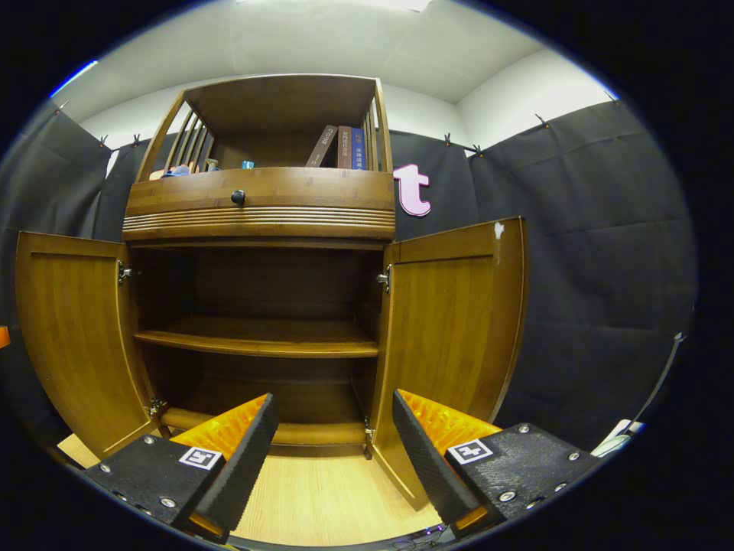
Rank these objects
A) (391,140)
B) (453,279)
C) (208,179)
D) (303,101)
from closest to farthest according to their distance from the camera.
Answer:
(453,279) → (208,179) → (303,101) → (391,140)

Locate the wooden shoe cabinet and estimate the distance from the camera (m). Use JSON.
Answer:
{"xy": [259, 203], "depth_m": 0.391}

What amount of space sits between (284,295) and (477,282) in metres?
0.658

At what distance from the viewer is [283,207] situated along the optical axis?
1.321 ft

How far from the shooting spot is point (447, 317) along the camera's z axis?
0.937ft

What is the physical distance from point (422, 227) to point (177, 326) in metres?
1.039

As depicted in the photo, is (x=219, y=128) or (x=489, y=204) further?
(x=489, y=204)

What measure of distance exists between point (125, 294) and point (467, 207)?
4.602ft

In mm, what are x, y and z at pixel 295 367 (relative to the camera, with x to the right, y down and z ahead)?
(-250, 381, 801)

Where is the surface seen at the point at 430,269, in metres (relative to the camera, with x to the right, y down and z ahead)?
(0.087, -0.009, 0.327)

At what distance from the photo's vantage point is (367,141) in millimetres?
649

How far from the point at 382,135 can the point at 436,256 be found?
1.272 ft

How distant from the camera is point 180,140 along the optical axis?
44.4 centimetres

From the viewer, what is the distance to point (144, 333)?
36.7cm

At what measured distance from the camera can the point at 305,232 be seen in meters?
0.410

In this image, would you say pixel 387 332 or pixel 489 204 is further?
pixel 489 204

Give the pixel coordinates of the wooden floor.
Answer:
[313, 497]

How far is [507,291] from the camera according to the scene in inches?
7.71

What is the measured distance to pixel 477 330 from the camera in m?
0.231
